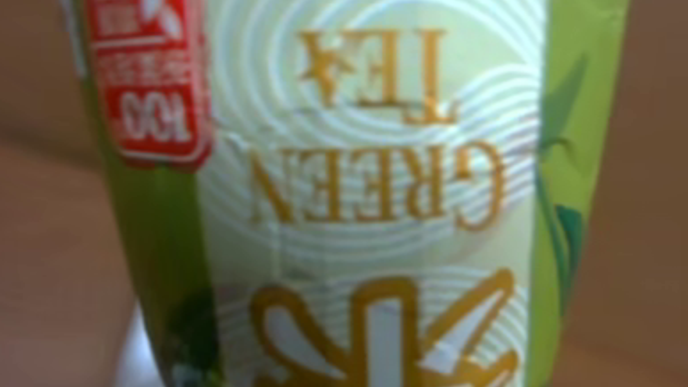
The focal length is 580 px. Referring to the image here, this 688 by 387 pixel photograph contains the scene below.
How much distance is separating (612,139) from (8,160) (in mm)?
440

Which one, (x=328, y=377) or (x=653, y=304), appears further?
(x=653, y=304)

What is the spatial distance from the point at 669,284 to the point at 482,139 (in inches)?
20.29

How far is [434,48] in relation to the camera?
0.051 meters

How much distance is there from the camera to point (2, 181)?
0.440 meters

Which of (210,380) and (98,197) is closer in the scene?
(210,380)

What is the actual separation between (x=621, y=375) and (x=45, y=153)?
534 millimetres

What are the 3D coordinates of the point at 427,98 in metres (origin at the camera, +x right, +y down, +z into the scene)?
(0.008, -0.009, 0.052)

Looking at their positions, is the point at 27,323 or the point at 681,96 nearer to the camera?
the point at 681,96

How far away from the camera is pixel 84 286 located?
1.354 feet

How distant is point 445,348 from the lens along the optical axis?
0.057m

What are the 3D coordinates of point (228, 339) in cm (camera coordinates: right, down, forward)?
(-1.2, 1.5, 5.9)

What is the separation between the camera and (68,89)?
0.424 m

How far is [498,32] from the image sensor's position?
0.174 feet

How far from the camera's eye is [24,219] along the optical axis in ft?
1.402

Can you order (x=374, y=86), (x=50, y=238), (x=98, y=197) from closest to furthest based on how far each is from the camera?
(x=374, y=86)
(x=50, y=238)
(x=98, y=197)

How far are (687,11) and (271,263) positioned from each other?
0.331m

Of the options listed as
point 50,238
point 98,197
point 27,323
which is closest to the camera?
point 27,323

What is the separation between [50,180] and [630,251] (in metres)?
0.462

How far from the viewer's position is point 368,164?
0.053m

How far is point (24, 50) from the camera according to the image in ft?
1.326

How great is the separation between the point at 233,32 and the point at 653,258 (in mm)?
495

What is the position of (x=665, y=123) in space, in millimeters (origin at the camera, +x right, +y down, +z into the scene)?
(208, -45, 360)
